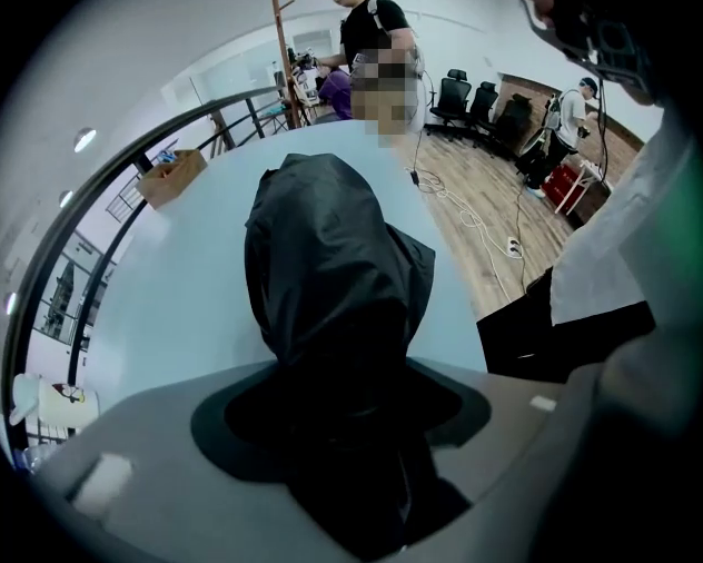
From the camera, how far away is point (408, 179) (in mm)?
251

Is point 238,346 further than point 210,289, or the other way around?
point 210,289

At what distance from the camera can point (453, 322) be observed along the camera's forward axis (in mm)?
139

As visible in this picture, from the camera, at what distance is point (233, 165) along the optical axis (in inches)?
14.35

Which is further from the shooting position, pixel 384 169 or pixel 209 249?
pixel 384 169

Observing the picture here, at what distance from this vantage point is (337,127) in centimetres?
41.3

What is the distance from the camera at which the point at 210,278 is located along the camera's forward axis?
18.3 cm

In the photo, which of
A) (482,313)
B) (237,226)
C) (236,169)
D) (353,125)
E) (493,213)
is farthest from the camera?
(493,213)

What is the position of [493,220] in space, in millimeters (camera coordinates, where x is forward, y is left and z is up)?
(1165, -1233, 516)

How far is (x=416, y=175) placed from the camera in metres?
1.489

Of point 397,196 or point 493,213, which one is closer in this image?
point 397,196

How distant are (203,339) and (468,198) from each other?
1.920 meters

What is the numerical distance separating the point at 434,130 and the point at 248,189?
367.4cm

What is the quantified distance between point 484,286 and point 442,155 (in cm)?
191.3

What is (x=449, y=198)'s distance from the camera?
1.313m

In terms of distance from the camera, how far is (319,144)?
354 mm

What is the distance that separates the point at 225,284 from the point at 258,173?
0.289 m

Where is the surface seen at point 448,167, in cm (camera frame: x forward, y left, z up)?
(158.6, -115.1, 132.7)

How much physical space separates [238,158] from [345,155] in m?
0.361

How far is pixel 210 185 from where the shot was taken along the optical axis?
32.0cm

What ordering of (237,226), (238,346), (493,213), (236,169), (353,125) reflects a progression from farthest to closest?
(493,213) → (353,125) → (236,169) → (237,226) → (238,346)

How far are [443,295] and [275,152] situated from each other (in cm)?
50.6

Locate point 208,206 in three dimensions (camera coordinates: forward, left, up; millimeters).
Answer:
(269, 301, 158)
